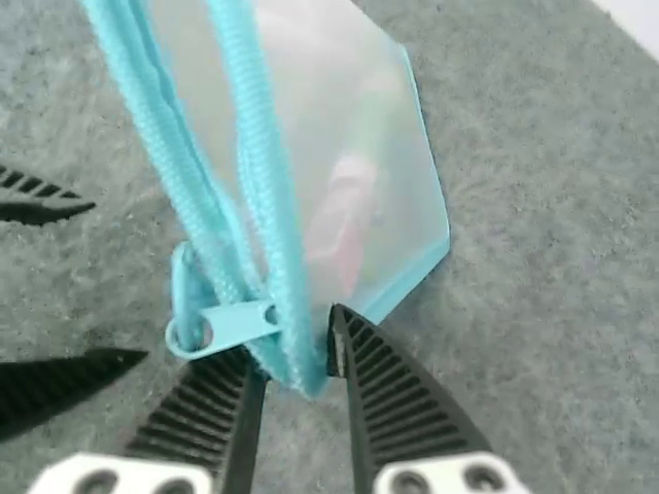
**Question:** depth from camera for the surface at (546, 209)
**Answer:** Looks like 30.2 centimetres.

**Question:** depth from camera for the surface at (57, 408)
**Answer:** Looks like 12.5 centimetres.

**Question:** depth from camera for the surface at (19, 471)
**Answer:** Looks like 20.6 centimetres.

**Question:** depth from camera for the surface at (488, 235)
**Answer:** Looks like 28.8 centimetres.

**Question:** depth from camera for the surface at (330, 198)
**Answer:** Looks like 25.6 centimetres.

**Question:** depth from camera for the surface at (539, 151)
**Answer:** Looks like 31.2 centimetres.

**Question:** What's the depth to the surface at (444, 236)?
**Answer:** That's 27.8 centimetres.

